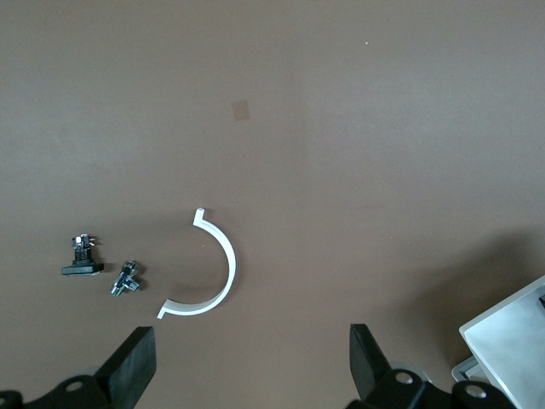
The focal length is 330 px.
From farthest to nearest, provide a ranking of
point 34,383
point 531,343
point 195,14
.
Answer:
point 34,383, point 195,14, point 531,343

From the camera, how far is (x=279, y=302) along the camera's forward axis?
1.817ft

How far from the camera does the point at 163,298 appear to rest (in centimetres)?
55.3

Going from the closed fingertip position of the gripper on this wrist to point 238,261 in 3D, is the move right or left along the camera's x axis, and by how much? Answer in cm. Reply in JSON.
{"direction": "left", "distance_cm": 4.9}

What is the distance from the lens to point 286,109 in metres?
0.510

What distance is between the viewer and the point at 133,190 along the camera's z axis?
20.81 inches

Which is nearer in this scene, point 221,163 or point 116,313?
point 221,163

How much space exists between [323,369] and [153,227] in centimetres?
37.6

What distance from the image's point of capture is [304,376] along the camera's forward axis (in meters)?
0.572

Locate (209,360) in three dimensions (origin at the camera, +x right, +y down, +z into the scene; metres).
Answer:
(-0.115, 0.265, 0.569)

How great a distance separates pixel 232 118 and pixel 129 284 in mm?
314

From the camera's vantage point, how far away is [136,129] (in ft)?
1.690

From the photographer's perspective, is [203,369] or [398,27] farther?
[203,369]

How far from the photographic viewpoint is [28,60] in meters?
0.501

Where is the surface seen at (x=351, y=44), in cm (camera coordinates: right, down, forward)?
(11.5, -24.7, 49.6)

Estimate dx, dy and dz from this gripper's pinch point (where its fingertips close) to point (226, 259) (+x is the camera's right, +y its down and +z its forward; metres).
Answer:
(-0.069, 0.022, 0.379)

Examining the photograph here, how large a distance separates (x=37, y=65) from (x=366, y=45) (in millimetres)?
504

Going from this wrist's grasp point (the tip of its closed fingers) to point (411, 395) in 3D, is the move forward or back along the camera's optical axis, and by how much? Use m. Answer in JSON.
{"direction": "back", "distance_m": 0.069}

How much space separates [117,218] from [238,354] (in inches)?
12.09

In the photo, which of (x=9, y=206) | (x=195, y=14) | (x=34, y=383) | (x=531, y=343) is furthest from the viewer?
(x=34, y=383)

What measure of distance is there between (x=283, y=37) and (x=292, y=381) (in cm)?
56.6

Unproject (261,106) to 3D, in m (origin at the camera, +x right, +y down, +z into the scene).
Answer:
(-0.022, -0.156, 0.509)

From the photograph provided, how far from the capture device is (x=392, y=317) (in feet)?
1.825

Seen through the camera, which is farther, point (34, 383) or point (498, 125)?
point (34, 383)

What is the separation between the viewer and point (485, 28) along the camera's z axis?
0.491 m

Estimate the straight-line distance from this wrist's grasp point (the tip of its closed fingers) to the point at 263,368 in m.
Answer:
0.461

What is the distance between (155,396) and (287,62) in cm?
60.6
